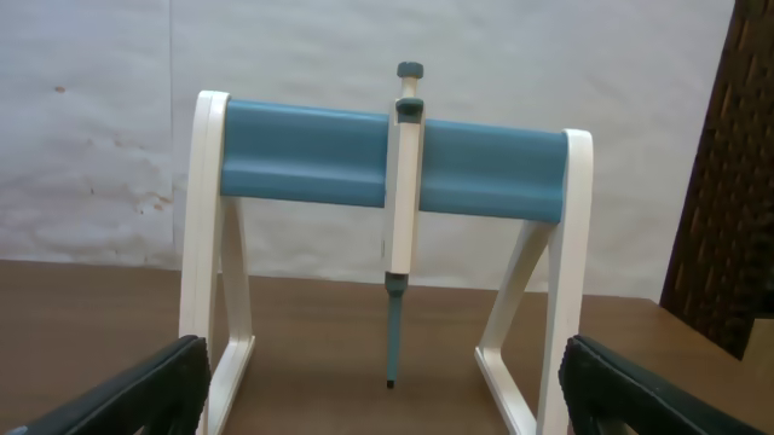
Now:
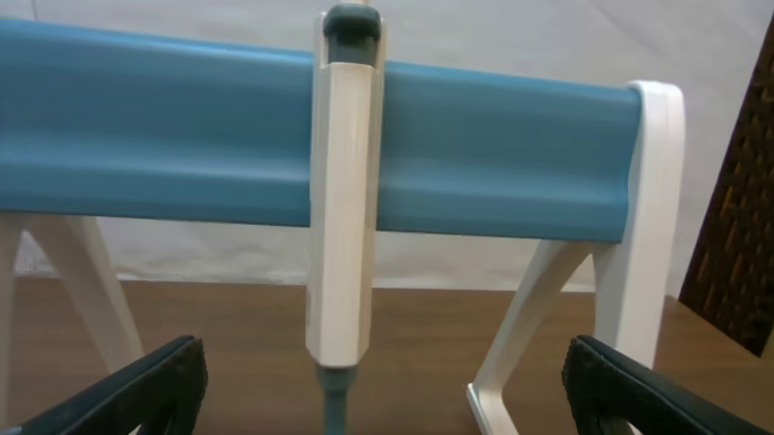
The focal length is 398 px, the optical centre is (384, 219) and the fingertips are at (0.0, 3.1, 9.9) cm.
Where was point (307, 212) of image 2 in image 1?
[382, 199]
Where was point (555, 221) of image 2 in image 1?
[518, 207]
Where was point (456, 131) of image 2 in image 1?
[463, 157]
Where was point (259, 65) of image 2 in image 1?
[360, 122]
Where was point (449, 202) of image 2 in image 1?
[459, 196]
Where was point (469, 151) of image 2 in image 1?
[470, 168]
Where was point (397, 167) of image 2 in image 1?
[431, 176]
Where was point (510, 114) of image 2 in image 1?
[492, 147]
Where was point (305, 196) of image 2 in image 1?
[379, 190]
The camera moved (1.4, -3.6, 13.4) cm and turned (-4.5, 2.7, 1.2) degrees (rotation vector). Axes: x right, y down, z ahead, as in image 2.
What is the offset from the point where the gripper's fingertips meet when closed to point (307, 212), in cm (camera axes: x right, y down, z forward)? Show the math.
In image 1: (382, 199)
Lens distortion: small
Corrected for the turn = (382, 199) rotated by (4.5, -2.7, -1.2) degrees = (362, 168)
Shift in x = 362 - 307 = 55 px
Pixels from centre = 362 - 384 = -22 px
Depth = (focal length * move right - pixels from centre * move ahead) / shift = (398 * 1.4 - (-22) * 13.4) / 55 = (557.2 - (-294.8)) / 55 = 852 / 55 = 15.5 cm
Right of the camera = (x - centre x) * depth / focal length = (307 - 384) * 15.5 / 398 = -3.0 cm
Down from the camera = (y - centre y) * depth / focal length = (212 - 219) * 15.5 / 398 = -0.3 cm
From the fingertips = (right, down, depth) - fingertips = (-3.0, -0.3, 15.5) - (0.0, 3.1, 9.9) = (-3.0, -3.4, 5.6) cm
Between the fingers? no
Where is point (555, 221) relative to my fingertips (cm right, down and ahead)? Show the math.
In image 1: (518, 207)
Lens distortion: small
Corrected for the turn = (518, 207) rotated by (4.5, -2.7, -1.2) degrees = (498, 173)
Shift in x = 498 - 555 = -57 px
Pixels from centre = 498 - 384 = 114 px
Depth = (focal length * move right - pixels from centre * move ahead) / shift = (398 * 1.4 - 114 * 13.4) / (-57) = (557.2 - 1527.6) / (-57) = -970.4 / (-57) = 17.0 cm
Right of the camera = (x - centre x) * depth / focal length = (555 - 384) * 17.0 / 398 = 7.3 cm
Down from the camera = (y - centre y) * depth / focal length = (221 - 219) * 17.0 / 398 = 0.1 cm
From the fingertips = (right, down, depth) - fingertips = (7.3, 0.1, 17.0) - (0.0, 3.1, 9.9) = (7.3, -3.0, 7.1) cm
Between the fingers? no
